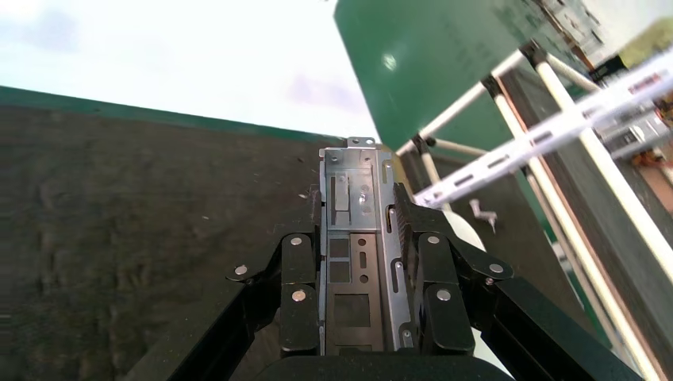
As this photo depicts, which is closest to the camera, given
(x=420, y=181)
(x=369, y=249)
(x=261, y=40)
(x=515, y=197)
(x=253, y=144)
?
(x=369, y=249)

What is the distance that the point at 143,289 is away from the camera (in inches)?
6.57

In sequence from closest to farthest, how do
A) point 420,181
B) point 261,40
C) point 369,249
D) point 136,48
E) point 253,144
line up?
point 369,249, point 253,144, point 136,48, point 261,40, point 420,181

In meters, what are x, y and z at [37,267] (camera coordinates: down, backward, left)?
(0.032, -0.148, 0.130)

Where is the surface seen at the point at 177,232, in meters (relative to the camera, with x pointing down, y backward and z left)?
(0.021, -0.189, 0.088)

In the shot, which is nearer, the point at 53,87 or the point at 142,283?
the point at 142,283

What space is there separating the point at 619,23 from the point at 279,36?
18.105 feet

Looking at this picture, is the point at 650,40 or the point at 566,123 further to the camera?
the point at 650,40

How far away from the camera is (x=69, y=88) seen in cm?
31.0

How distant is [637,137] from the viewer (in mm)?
945

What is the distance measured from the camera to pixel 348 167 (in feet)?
0.58

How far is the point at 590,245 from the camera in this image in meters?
0.67

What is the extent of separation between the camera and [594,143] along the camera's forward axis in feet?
2.25

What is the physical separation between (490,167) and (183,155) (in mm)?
332

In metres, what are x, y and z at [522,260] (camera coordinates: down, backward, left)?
(0.221, -1.142, -0.616)

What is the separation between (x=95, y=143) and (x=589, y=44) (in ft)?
19.21

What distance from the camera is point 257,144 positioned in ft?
0.83

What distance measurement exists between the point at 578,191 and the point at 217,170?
0.74 metres

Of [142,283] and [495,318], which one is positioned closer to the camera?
[495,318]

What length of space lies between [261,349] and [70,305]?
0.297 feet

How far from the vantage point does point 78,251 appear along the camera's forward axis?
0.523 ft

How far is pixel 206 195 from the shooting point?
8.28 inches
